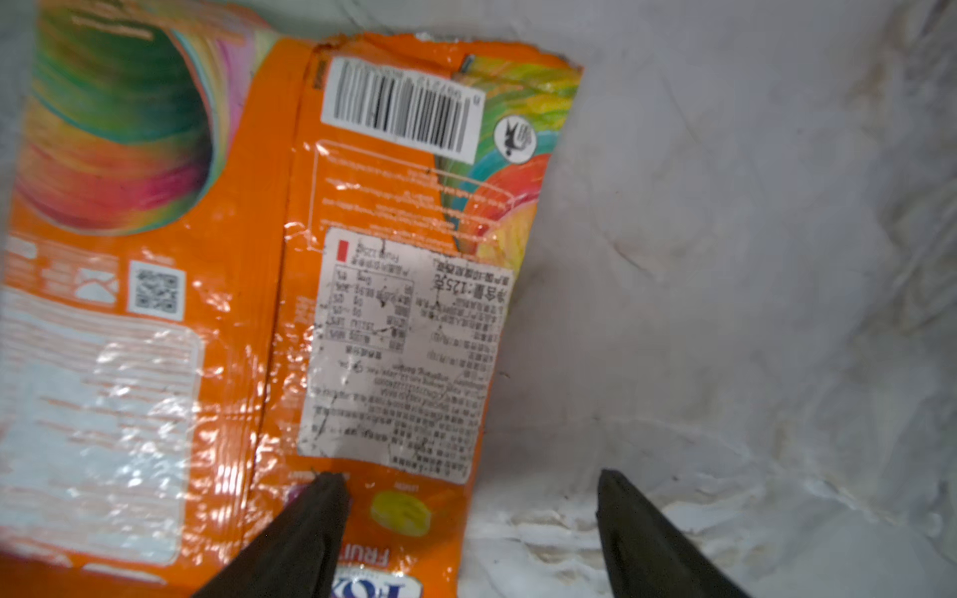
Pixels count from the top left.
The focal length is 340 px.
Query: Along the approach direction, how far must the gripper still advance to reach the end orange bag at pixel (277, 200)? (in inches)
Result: That'd be 0.7 inches.
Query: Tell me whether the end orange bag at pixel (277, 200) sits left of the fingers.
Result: Yes
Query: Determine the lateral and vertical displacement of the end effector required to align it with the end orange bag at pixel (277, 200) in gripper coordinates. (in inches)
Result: It's 1.8 inches left and 2.8 inches up in the gripper's frame.
